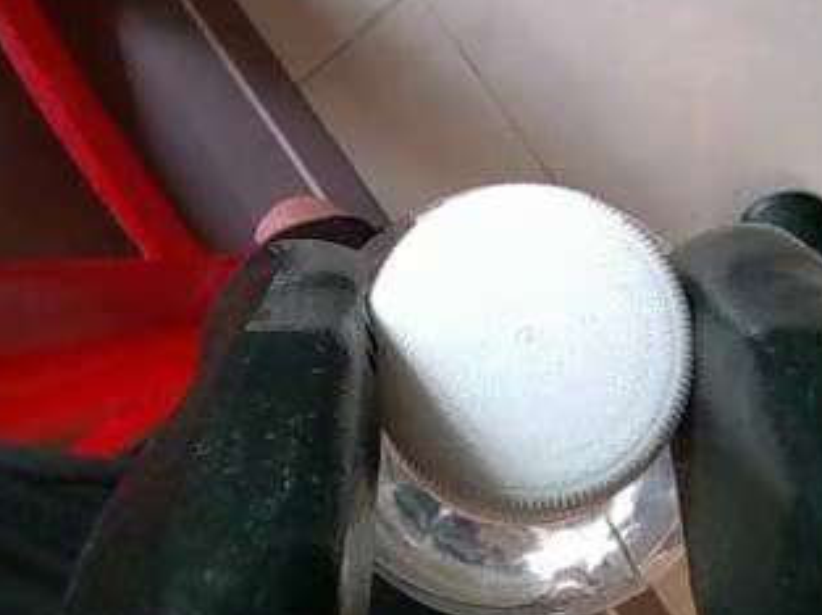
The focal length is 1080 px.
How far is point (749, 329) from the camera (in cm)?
7.8
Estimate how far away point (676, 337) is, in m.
0.09
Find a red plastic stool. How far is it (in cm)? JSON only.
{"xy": [51, 353], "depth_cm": 45.6}
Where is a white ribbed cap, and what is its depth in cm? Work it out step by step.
Position in the image: (529, 308)
Edges: (515, 184), (553, 513)
Apparent span = sqrt((553 - 515)^2 + (513 - 184)^2) = 331 px
Physical span ≈ 2.8 cm
Depth = focal length * physical span / apparent span = 1080 * 2.8 / 331 = 9.1 cm
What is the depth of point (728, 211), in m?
0.65
